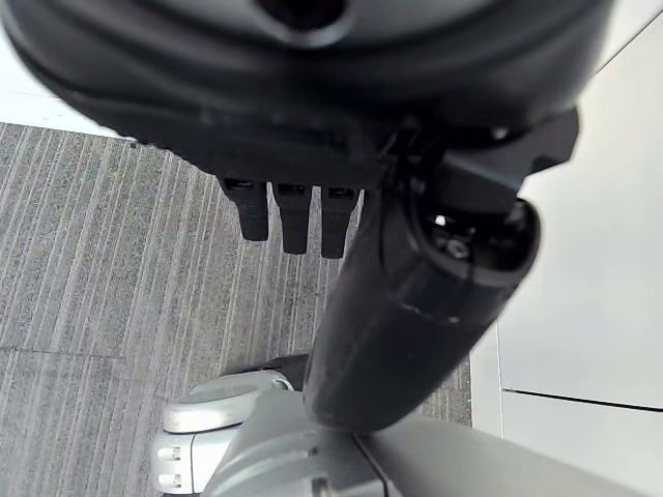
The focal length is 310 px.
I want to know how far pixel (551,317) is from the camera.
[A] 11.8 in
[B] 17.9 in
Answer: B
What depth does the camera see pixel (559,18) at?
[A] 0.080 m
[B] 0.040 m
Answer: B
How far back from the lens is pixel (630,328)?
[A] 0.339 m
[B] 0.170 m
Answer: A
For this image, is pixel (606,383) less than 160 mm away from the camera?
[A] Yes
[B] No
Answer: B
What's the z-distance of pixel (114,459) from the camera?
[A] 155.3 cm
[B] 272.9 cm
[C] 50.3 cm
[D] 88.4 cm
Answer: C
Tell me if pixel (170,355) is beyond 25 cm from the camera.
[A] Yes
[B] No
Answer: A
